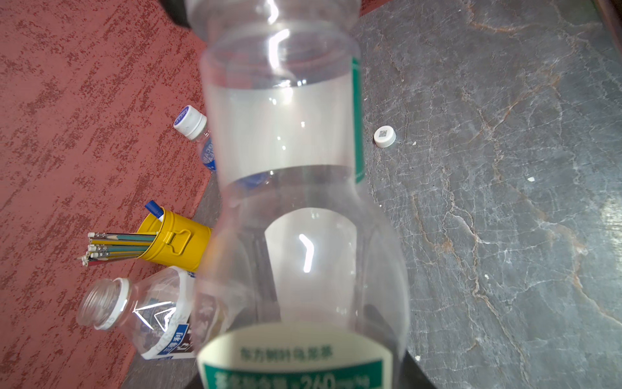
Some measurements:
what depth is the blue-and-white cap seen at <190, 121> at The blue-and-white cap seen at <190, 121> sits about 24.2 centimetres away.
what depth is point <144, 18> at Point <144, 18> sits about 53.3 centimetres away.
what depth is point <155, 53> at Point <155, 53> sits about 54.9 centimetres away.
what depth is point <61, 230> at Point <61, 230> sits about 40.2 centimetres away.
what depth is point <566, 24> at Point <566, 24> sits about 26.3 centimetres away.
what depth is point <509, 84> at Point <509, 84> sits about 26.9 centimetres away.
